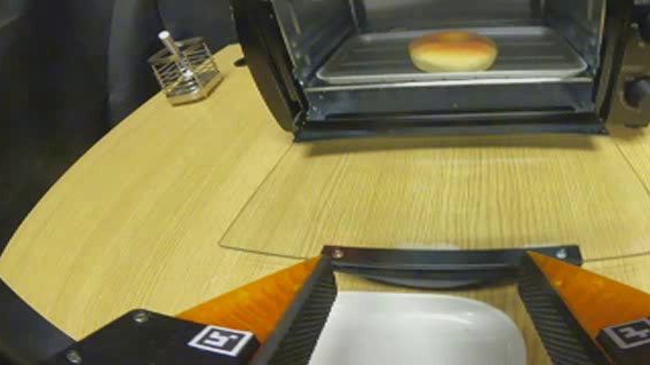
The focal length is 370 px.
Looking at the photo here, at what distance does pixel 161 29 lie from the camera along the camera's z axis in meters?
1.010

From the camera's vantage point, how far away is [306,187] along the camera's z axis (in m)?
0.341

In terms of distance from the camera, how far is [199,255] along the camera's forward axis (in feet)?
1.027

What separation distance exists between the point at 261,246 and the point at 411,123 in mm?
178

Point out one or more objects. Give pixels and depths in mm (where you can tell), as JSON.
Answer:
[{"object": "round golden-brown bun", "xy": [453, 50], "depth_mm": 286}, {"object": "dark handle bar", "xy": [442, 259], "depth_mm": 196}, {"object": "clear glass door", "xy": [448, 199]}]

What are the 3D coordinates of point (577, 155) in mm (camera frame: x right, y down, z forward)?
(208, -21, 261)

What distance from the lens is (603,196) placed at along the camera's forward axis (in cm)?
22.4

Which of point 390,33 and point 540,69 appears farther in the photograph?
point 390,33

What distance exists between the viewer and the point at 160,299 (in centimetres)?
28.1

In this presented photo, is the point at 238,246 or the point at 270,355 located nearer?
the point at 270,355

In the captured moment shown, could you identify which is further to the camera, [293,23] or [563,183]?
[293,23]

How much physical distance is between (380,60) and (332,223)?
19.7cm

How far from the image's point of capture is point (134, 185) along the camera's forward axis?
17.27 inches

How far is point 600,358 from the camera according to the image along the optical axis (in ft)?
0.211

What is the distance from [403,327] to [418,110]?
21.6 cm

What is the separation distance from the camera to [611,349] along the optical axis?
63mm

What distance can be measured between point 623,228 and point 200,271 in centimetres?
32.7

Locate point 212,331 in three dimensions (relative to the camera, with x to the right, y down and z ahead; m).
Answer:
(-0.034, 0.048, 0.096)
